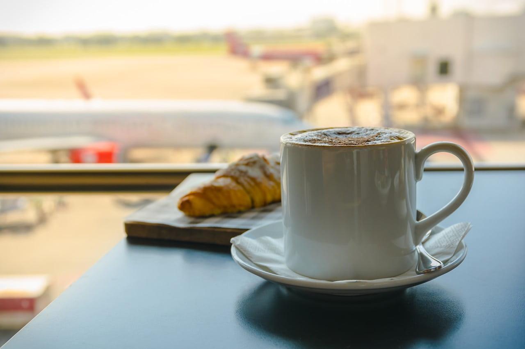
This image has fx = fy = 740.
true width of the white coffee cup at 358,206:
3.5 inches
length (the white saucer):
5.4 inches
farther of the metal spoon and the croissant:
The croissant
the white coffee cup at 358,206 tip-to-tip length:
4.9 inches
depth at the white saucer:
17.7 inches
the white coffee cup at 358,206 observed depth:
18.1 inches
